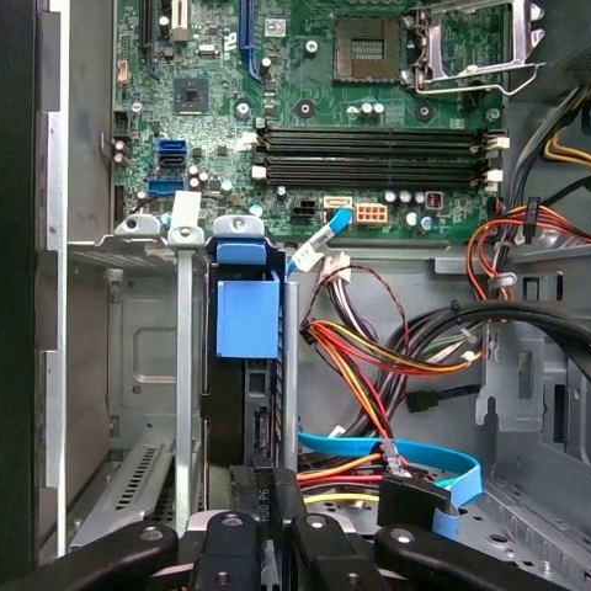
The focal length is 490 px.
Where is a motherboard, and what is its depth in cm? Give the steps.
Pixel: (276, 107)
Edge pixels: (113, 120), (501, 120)
Size in pixels = 501 − 113 = 388 px
Physical size ≈ 24.5 cm
Distance = focal length × physical size ÷ size in pixels = 490 × 24.5 ÷ 388 = 30.9 cm
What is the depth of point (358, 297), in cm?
31.9
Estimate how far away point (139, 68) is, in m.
0.306
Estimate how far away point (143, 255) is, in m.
0.222
